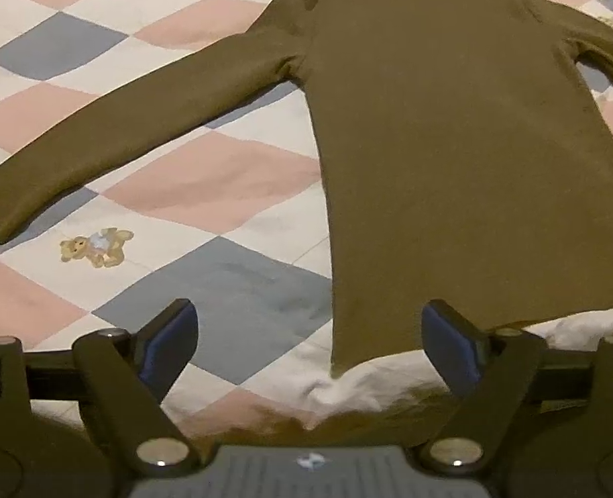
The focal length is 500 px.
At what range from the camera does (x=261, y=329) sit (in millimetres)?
420

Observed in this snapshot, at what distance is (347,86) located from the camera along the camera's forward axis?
0.541m

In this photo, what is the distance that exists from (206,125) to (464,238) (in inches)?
11.77

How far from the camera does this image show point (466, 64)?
1.823 feet

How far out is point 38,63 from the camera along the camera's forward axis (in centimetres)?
60.6

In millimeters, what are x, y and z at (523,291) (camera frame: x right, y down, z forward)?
(199, 43, 432)

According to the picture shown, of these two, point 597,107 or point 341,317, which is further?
point 597,107

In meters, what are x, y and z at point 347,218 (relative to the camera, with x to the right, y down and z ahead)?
(0.038, -0.028, 0.464)

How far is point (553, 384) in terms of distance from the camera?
3.36 inches

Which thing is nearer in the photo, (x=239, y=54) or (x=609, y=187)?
(x=609, y=187)

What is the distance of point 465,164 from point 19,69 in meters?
0.614

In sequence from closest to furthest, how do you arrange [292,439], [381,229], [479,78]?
1. [292,439]
2. [381,229]
3. [479,78]

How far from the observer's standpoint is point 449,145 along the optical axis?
0.499m

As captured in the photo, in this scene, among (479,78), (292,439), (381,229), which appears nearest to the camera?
(292,439)

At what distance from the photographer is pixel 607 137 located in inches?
19.65

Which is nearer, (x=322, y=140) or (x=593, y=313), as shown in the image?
(x=593, y=313)

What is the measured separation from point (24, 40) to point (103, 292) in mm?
463

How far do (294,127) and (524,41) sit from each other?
0.333 m

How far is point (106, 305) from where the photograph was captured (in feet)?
1.378

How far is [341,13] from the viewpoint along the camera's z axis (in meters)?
0.610

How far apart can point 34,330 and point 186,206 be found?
19.2 centimetres

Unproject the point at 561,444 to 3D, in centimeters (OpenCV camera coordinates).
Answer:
(3.6, 2.9, 6.1)

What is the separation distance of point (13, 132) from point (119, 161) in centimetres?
17.3
